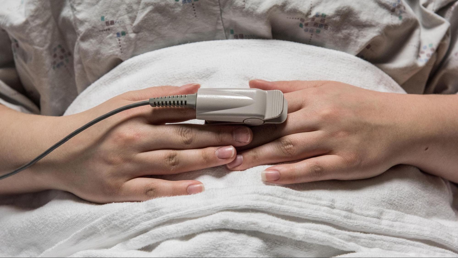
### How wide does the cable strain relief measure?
Around 8 mm.

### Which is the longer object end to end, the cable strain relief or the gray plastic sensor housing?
The gray plastic sensor housing.

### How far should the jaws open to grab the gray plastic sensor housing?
Around 22 mm.

